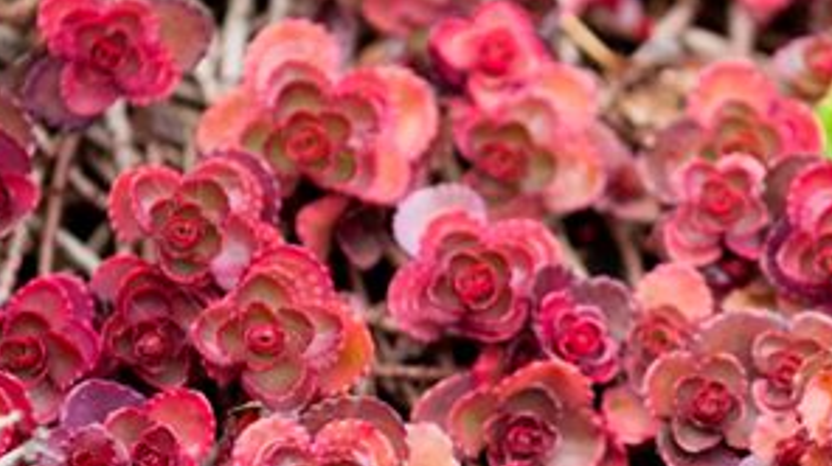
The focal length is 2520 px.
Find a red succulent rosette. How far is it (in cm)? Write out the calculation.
Pixel: (324, 116)
Edge pixels: (231, 91), (428, 147)
Size in pixels = √((428 - 231)² + (147 - 91)²) = 205 px
True size ≈ 3.1 cm
Distance from the camera = focal length · true size / size in pixels = 2520 · 3.1 / 205 = 38.1 cm
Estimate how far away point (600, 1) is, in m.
0.43
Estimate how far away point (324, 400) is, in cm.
35.6
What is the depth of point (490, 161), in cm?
38.6
